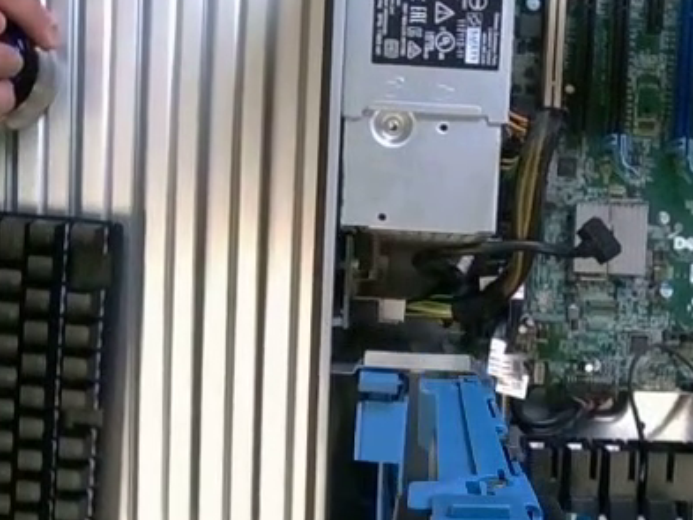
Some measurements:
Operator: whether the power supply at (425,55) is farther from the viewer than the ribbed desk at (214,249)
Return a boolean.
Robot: False
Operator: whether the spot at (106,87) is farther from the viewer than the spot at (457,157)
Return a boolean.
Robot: True
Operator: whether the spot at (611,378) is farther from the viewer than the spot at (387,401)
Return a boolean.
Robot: True
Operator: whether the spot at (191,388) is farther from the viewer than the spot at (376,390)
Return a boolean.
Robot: True
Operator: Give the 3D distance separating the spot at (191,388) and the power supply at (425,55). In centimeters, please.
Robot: 27.8
